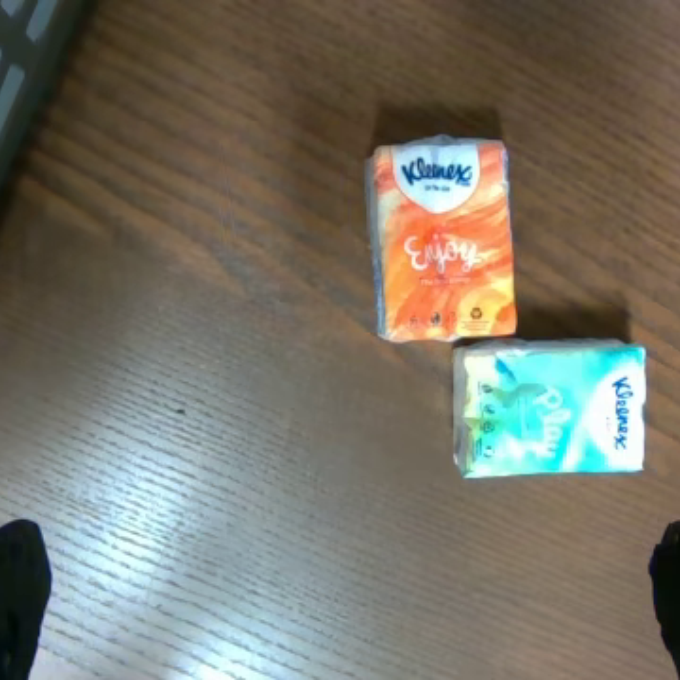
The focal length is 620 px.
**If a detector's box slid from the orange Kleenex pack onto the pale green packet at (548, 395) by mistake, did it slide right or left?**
Right.

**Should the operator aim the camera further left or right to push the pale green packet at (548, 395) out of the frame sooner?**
Left.

